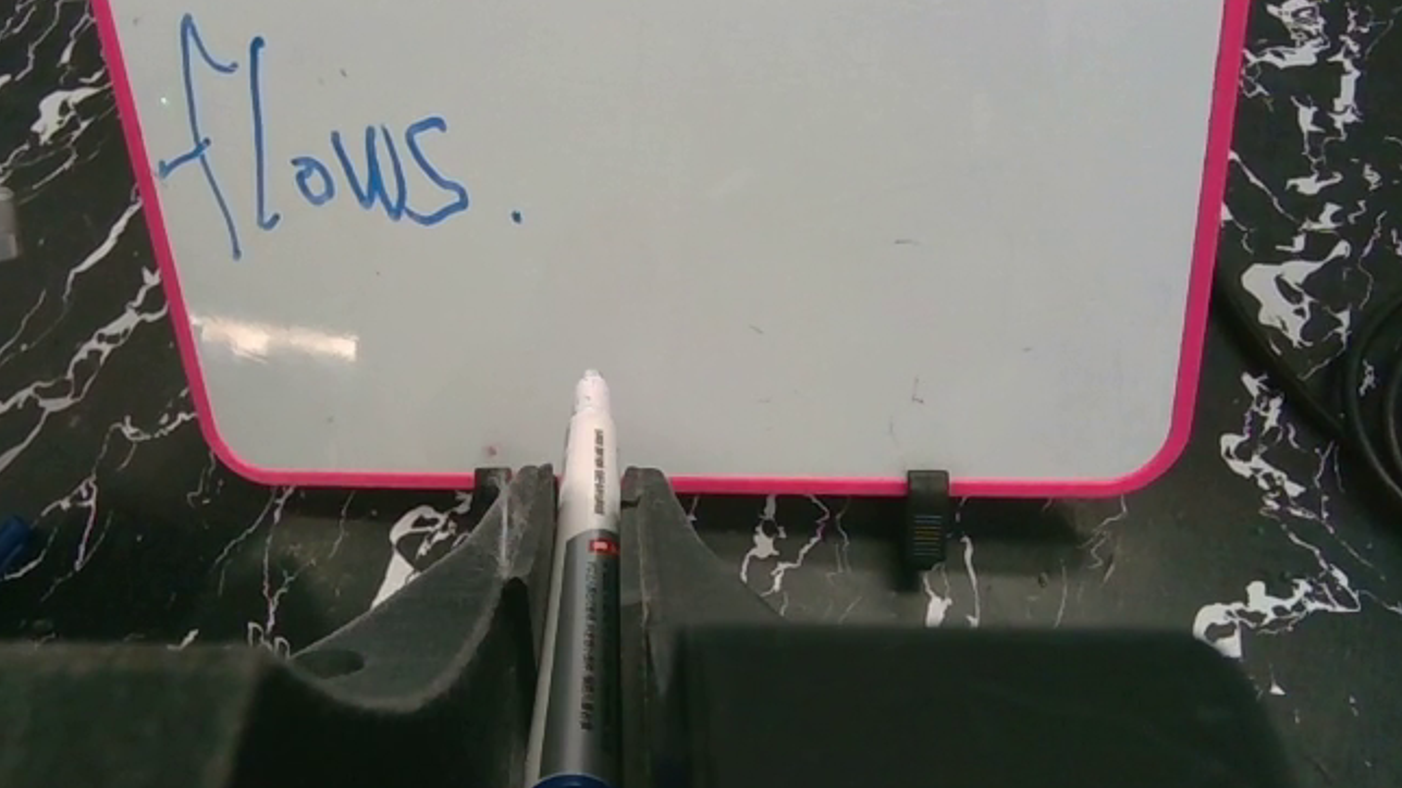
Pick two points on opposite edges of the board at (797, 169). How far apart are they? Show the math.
Physical size ≈ 34.8 cm
Edges: (133, 169), (1222, 169)
Size in pixels = 1222 - 133 = 1089 px
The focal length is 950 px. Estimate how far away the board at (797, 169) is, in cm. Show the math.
Distance from the camera = focal length · physical size / size in pixels = 950 · 34.8 / 1089 = 30.4 cm
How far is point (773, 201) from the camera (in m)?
0.292
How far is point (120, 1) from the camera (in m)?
0.306
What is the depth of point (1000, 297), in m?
0.290
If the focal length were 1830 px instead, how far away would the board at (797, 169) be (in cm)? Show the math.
Distance from the camera = focal length · physical size / size in pixels = 1830 · 34.8 / 1089 = 58.5 cm
